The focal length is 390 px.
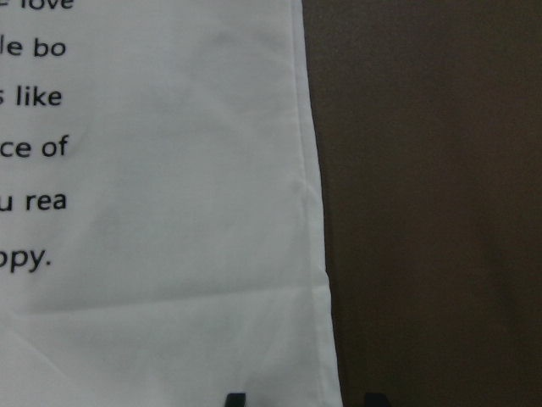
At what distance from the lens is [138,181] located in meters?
0.162

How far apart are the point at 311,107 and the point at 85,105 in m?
0.096

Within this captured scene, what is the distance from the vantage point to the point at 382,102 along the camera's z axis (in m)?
0.169

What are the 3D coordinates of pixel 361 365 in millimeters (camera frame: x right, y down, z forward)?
(35, 63, 153)

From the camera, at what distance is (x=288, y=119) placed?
0.167 meters

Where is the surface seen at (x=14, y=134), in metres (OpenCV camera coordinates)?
(-0.107, -0.028, 0.163)

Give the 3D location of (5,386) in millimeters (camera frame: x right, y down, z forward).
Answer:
(-101, 70, 148)

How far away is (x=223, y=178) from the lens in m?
0.163

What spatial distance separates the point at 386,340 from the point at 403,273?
27mm

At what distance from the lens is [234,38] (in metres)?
0.172

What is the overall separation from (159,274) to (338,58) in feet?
0.391

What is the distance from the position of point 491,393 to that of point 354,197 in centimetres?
9.3

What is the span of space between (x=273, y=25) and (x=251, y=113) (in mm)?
42

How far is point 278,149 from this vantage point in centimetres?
16.5

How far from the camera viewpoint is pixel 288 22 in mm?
173

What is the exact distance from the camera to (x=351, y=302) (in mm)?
156

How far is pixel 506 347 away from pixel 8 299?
0.197m

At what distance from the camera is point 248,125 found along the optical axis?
16.6 centimetres
